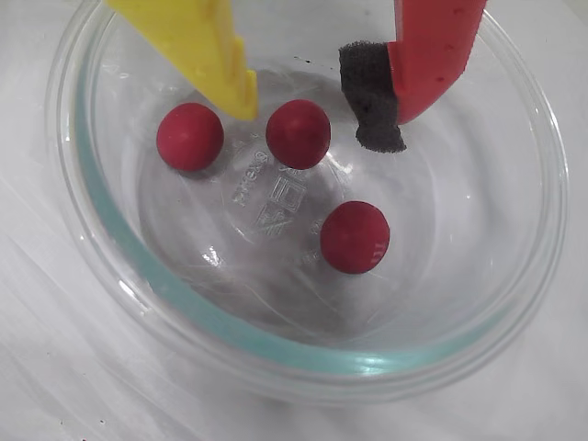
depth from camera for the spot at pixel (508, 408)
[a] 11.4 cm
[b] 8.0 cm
[a]

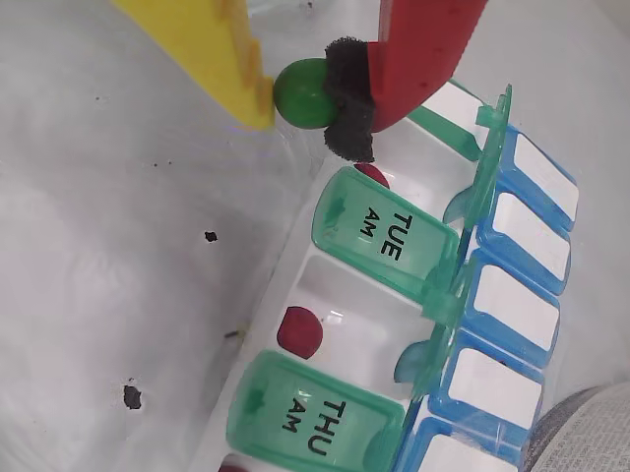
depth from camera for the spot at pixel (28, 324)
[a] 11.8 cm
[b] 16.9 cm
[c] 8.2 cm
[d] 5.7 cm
[a]

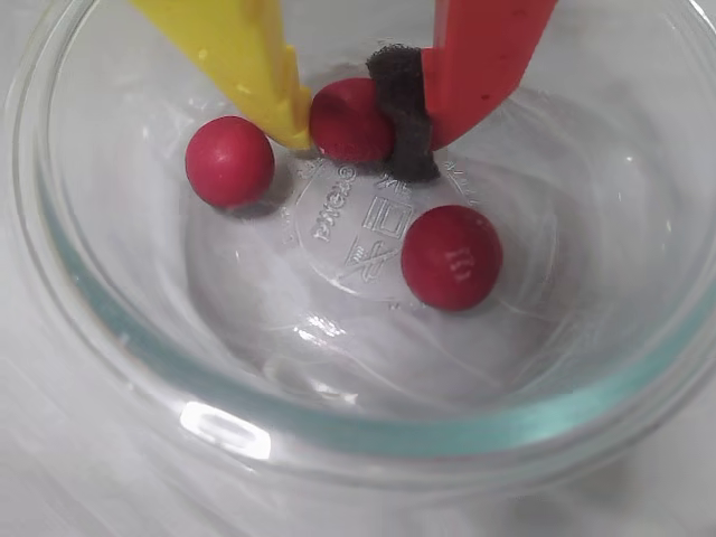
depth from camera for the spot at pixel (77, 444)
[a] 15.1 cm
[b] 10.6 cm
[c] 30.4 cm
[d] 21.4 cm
[b]

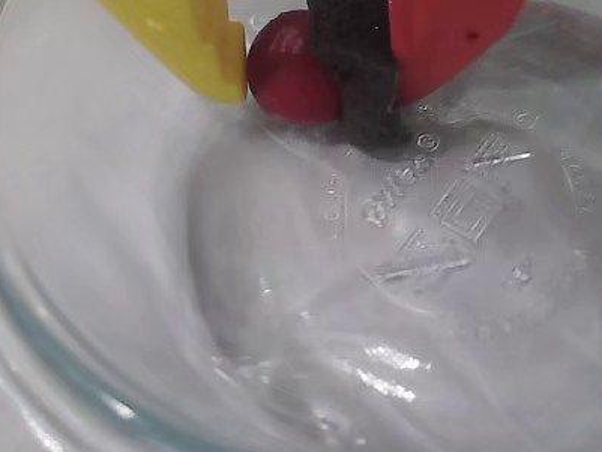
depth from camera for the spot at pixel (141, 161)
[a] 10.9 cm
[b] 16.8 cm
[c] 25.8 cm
[a]

